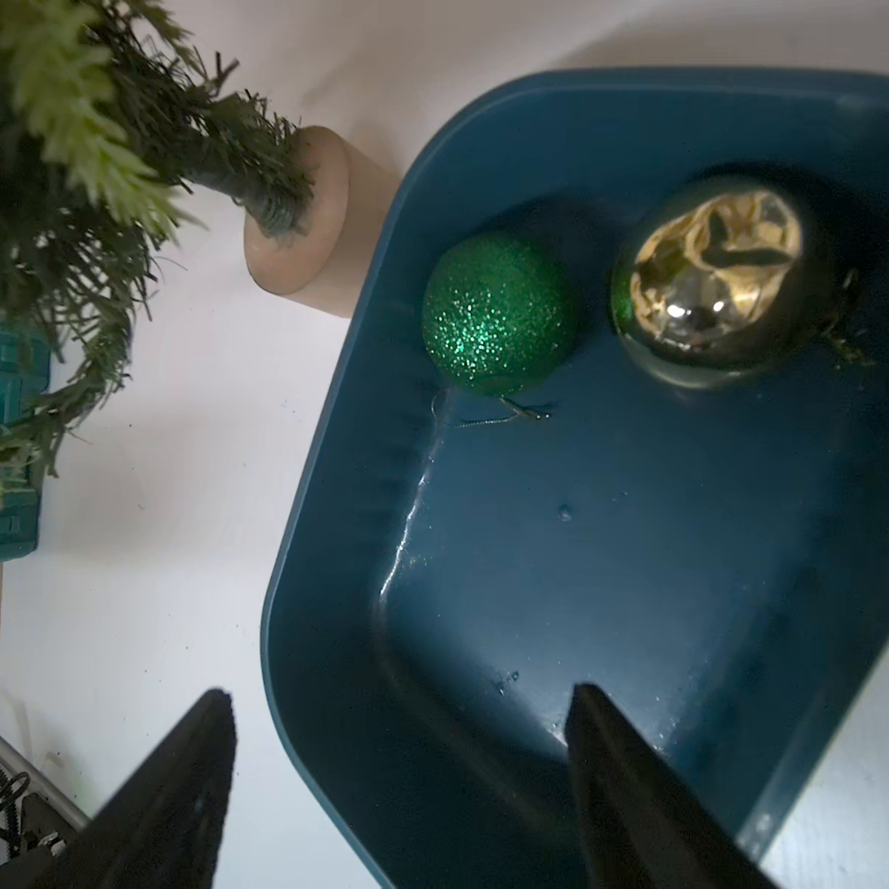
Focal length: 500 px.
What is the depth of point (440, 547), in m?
0.237
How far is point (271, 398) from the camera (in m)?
0.316
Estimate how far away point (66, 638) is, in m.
0.478
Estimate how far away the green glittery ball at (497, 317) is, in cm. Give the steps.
Physical span ≈ 5.4 cm
Edges: (461, 242), (530, 385)
Span in pixels = √((530 − 461)² + (385 − 242)²) = 159 px
Depth = focal length × physical span / span in pixels = 500 × 5.4 / 159 = 17.0 cm
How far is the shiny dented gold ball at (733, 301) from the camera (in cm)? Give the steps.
Physical span ≈ 5.1 cm
Edges: (668, 201), (774, 364)
Span in pixels = √((774 − 668)² + (364 − 201)²) = 194 px
Depth = focal length × physical span / span in pixels = 500 × 5.1 / 194 = 13.1 cm
